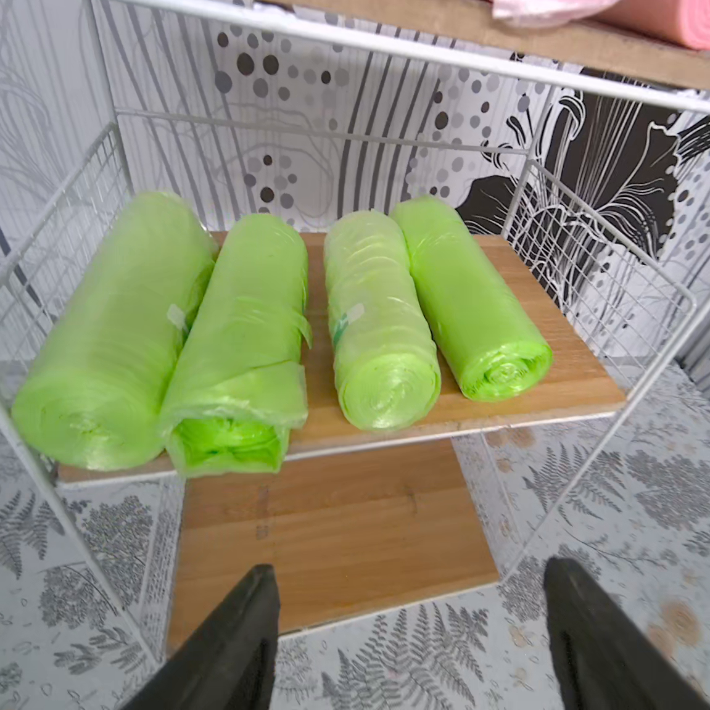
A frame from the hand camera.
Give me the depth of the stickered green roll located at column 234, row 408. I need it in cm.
14.7 centimeters
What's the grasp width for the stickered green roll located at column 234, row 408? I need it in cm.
5.0 centimeters
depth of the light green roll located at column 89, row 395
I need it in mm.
146 millimeters
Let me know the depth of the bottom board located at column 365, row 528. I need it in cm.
41.2 centimeters
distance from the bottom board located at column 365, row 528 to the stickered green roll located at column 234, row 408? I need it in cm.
30.5 centimeters
